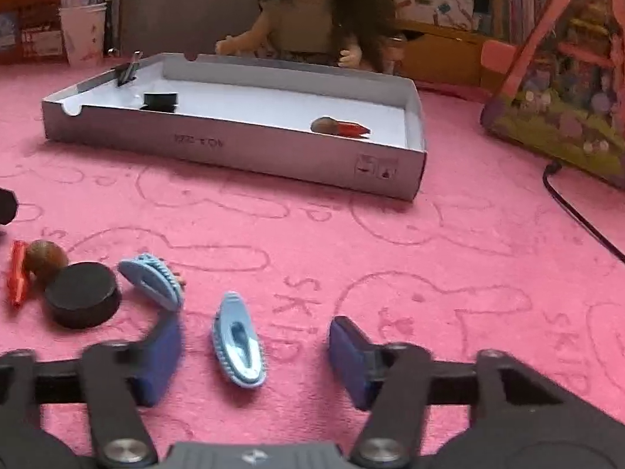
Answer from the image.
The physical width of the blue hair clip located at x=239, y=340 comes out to 1.7 cm.
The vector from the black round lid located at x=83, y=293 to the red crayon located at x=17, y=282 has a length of 3.5 cm.
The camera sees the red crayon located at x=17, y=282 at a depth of 17.8 cm.
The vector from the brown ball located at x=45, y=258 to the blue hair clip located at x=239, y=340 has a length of 9.9 cm.
